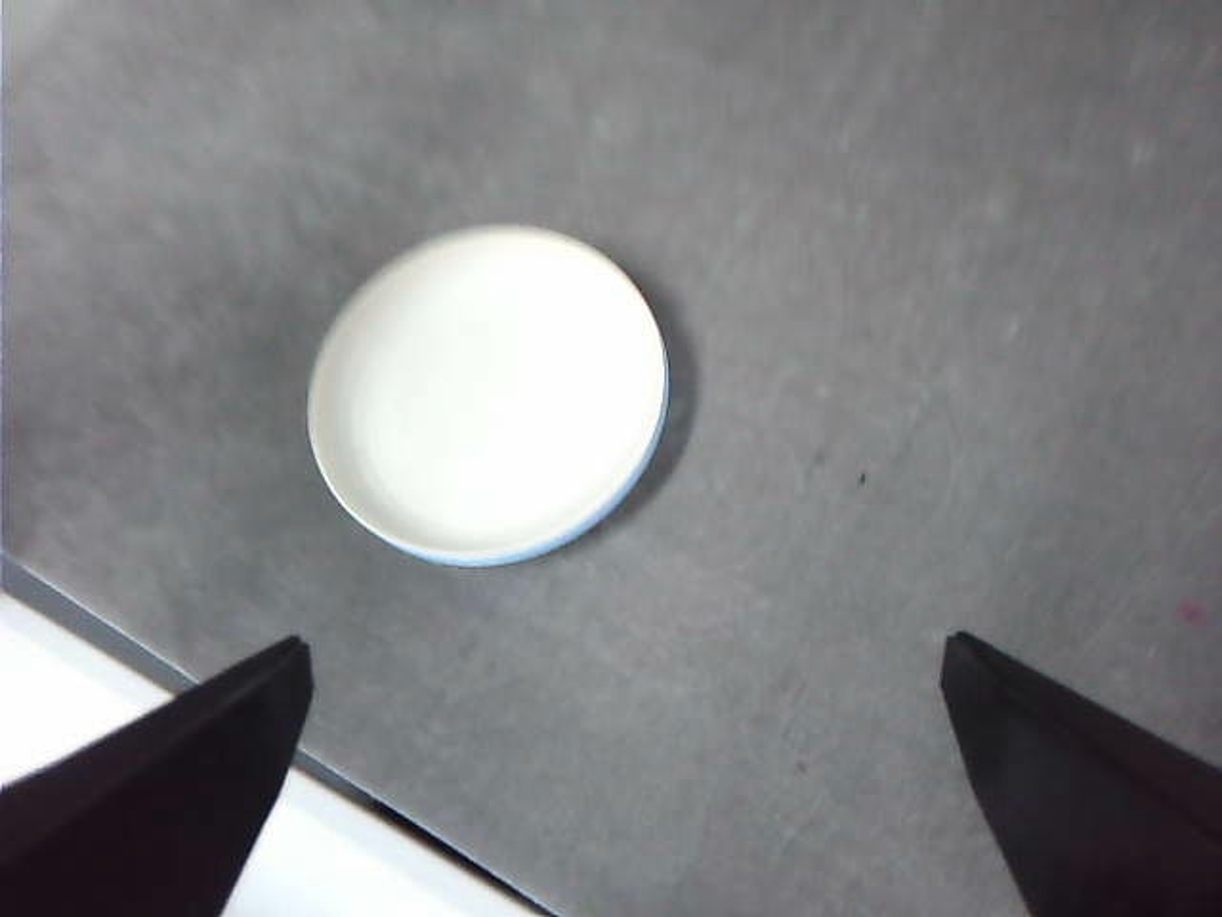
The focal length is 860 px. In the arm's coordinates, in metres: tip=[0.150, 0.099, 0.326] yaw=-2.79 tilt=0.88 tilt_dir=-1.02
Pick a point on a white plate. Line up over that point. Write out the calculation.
White plate: at (485, 411)
Spot straight below the gripper: (779, 836)
Error right in the picture ≈ -0.149 m
Error up in the picture ≈ 0.223 m
Picture right, in the arm's axes = (cos(yaw), sin(yaw)) = (cos(-2.79), sin(-2.79)) = (-0.939, -0.344)
Picture up, in the arm's axes = (-sin(yaw), cos(yaw)) = (0.344, -0.939)
Move = error right × picture right + error up × picture up = -0.149 × (-0.939, -0.344) + 0.223 × (0.344, -0.939) = (0.217, -0.158) m
Goal = tip + move = (0.150, 0.099) + (0.217, -0.158) = (0.367, -0.059) m
Length of the move = √(0.217² + (-0.158)²) = 0.268 m
Lined up before the move (within 0.02 m)? 0.268 ≥ 0.02, so no
